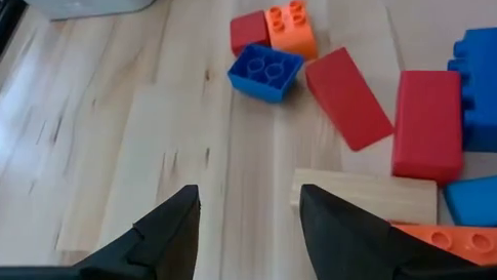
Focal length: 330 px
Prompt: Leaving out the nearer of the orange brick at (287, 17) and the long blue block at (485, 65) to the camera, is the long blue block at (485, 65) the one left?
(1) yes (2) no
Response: (2)

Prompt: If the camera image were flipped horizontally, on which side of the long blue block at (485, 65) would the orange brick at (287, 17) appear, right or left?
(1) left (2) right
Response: (2)

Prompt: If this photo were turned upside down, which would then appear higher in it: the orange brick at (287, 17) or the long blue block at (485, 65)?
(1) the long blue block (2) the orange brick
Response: (1)

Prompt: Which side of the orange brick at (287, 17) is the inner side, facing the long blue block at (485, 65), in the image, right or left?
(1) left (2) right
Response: (2)

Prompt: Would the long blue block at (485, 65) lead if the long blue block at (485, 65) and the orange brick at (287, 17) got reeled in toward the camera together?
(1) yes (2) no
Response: (1)

